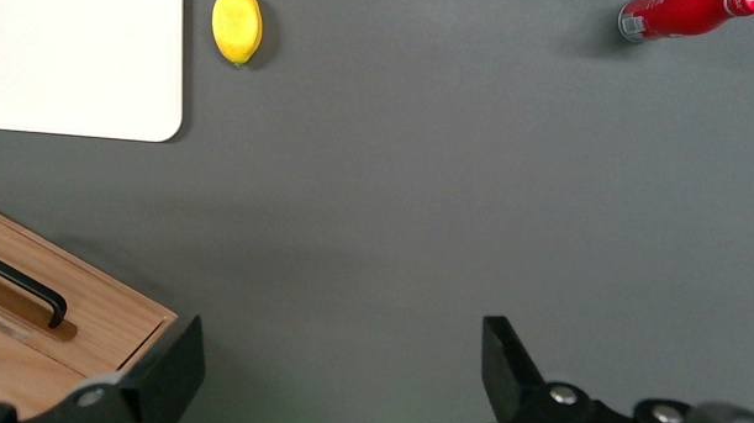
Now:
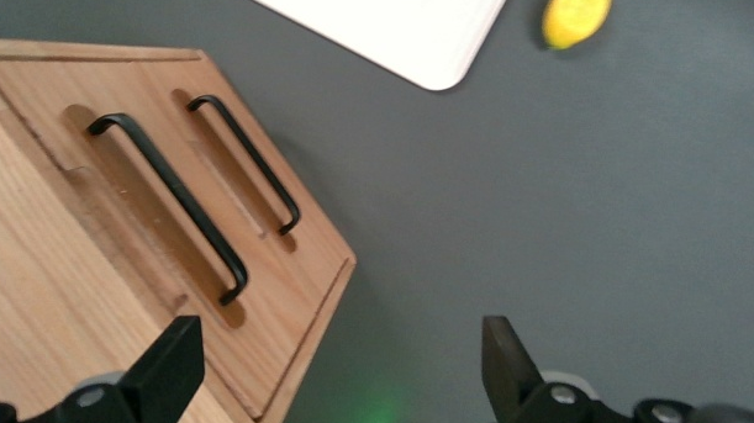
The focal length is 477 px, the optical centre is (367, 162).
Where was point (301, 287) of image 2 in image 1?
[80, 367]
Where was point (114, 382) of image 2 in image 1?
on the gripper
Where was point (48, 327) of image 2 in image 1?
out of view
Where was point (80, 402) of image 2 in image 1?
on the gripper
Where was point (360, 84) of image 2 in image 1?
[105, 161]
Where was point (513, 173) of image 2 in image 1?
[269, 180]
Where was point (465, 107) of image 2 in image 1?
[201, 143]
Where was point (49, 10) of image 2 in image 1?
out of view
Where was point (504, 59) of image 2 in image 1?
[211, 89]
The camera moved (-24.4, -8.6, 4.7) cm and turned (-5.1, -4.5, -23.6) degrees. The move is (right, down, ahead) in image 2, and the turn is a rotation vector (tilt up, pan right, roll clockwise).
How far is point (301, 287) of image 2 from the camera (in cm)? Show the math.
Same point in image 1: (80, 367)
Lens distortion: small
Without the rotation = (80, 367) rotated by (5.1, 4.5, 23.6) degrees = (89, 197)
Parallax in x = 89 - 301 = -212 px
Pixels from centre = 89 - 367 = -278 px
Depth = (focal length * move right - pixels from centre * move ahead) / parallax = (477 * (-24.4) - (-278) * 4.7) / (-212) = (-11638.8 - (-1306.6)) / (-212) = -10332.2 / (-212) = 48.7 cm
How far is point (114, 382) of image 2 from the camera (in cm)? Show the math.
Same point in image 1: it moves with the camera, so can't triangulate
Depth by eye: about 11.0 cm
